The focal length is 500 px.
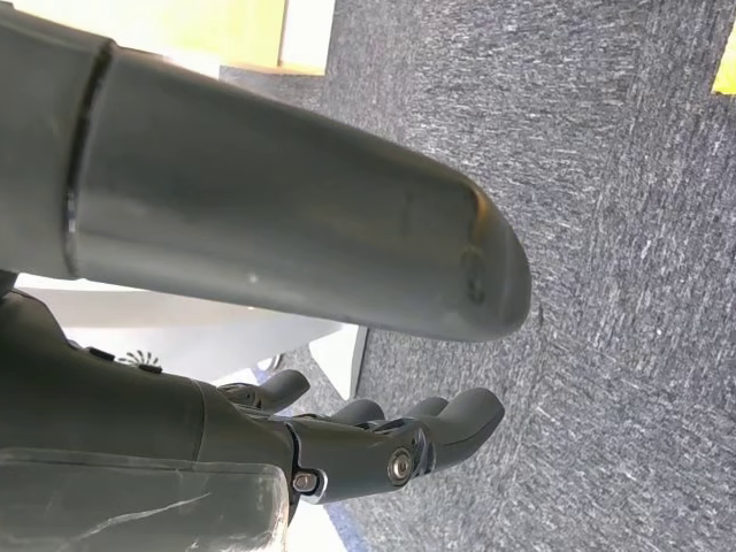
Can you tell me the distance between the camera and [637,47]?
2.337 feet

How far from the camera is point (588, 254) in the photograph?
0.79 m

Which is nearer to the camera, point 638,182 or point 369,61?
point 638,182

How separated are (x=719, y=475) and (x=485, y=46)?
82.2 cm

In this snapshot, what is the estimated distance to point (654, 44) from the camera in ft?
2.27

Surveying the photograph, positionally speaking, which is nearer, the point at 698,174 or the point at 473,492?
the point at 698,174

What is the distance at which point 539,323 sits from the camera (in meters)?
0.88

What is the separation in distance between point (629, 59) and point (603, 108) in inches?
2.87

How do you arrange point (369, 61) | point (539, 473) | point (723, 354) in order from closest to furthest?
point (723, 354) → point (539, 473) → point (369, 61)

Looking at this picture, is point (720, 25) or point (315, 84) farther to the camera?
point (315, 84)

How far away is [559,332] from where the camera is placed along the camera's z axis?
33.19 inches

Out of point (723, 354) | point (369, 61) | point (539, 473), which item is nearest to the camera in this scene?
point (723, 354)

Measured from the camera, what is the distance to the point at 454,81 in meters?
1.07

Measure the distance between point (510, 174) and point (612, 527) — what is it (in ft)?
2.02

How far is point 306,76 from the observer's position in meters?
1.84

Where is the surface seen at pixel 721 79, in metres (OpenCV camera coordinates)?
(0.437, -0.242, 0.621)

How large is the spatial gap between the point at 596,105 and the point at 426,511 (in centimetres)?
96.7

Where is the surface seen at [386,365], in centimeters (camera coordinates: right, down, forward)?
(5.1, 24.4, 135.4)

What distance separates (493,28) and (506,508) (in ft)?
3.07

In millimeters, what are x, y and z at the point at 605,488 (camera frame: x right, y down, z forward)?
(369, 330, 769)

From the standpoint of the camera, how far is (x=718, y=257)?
2.050ft

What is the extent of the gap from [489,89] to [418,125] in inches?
9.94

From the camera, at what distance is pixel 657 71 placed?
0.69 meters
